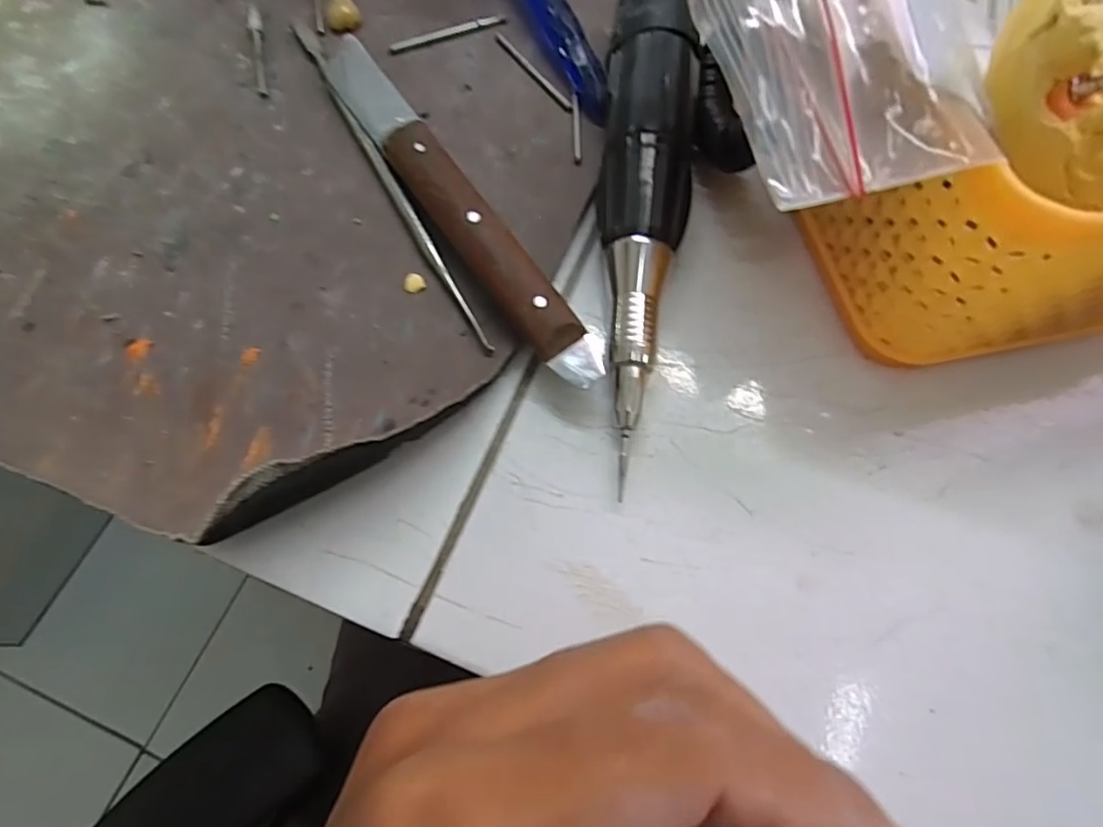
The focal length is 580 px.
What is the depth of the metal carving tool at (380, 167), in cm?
18.4
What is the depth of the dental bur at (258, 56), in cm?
20.5
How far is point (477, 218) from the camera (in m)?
0.167
